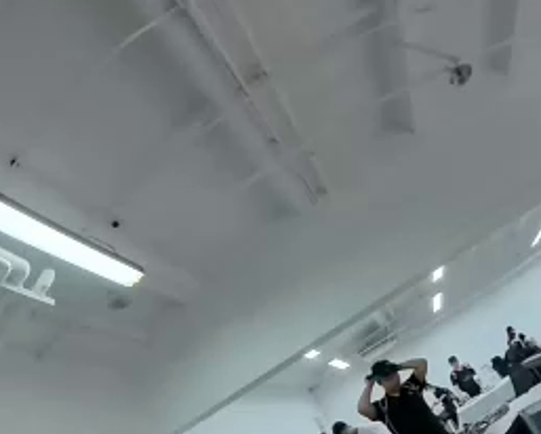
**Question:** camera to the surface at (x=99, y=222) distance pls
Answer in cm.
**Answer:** around 241.2 cm

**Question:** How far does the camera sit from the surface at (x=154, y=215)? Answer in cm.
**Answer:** around 265.9 cm

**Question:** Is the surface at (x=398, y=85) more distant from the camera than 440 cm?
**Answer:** no

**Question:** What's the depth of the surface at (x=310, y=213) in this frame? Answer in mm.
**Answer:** around 3146 mm

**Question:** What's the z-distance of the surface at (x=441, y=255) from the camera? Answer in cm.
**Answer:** around 238.4 cm

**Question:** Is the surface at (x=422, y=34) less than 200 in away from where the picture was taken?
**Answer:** yes

